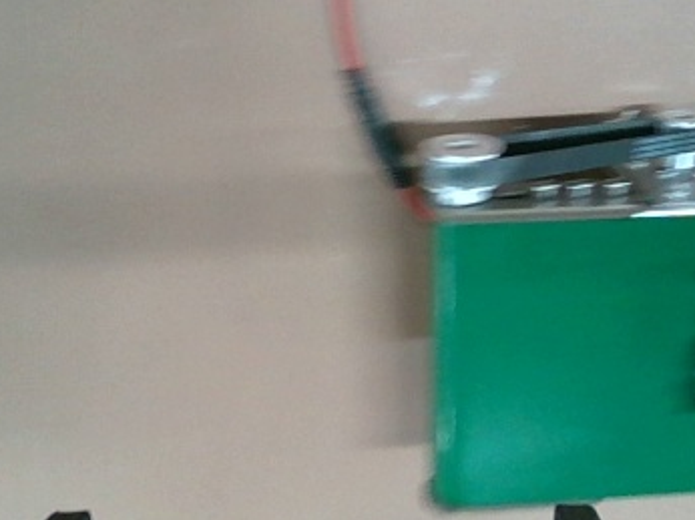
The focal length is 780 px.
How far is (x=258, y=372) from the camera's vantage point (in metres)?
0.414

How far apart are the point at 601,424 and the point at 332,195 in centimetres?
16.1

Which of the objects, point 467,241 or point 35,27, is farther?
point 35,27

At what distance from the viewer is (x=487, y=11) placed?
329 mm

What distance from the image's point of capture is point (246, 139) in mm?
353

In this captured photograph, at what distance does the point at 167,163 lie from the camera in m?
0.358

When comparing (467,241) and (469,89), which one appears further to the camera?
(469,89)

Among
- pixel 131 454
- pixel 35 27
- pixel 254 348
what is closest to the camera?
pixel 35 27

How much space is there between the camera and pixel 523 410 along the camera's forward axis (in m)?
0.344

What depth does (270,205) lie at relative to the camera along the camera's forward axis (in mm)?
369

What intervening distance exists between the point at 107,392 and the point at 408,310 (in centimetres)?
16.4

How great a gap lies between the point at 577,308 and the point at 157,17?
0.214 m

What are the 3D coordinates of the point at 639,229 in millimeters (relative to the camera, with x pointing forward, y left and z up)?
(304, -116, 12)

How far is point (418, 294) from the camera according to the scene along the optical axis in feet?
1.295

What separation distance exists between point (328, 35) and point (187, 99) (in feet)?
0.224

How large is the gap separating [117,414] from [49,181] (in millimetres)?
135

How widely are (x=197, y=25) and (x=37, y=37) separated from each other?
68 mm

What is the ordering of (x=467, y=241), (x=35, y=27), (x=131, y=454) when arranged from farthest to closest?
(x=131, y=454)
(x=35, y=27)
(x=467, y=241)

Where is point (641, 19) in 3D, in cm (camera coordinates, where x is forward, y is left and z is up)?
(33.2, -12.9, 10.6)

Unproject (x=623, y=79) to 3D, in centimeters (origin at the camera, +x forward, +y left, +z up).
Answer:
(34.5, -12.5, 8.2)

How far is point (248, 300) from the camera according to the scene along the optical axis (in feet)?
1.289

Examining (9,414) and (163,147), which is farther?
(9,414)

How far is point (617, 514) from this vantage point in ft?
1.556
